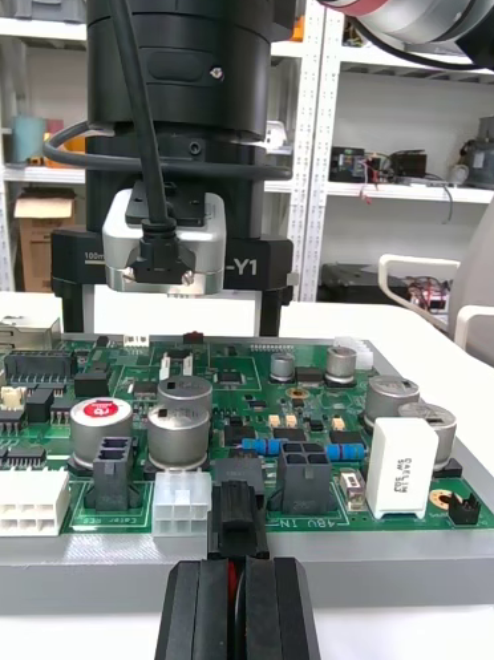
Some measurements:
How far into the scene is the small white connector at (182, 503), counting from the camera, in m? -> About 0.135 m.
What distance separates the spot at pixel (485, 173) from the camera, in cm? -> About 244.4 cm.
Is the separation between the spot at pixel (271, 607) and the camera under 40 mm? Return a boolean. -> False
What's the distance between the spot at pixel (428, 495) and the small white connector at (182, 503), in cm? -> About 7.1 cm.
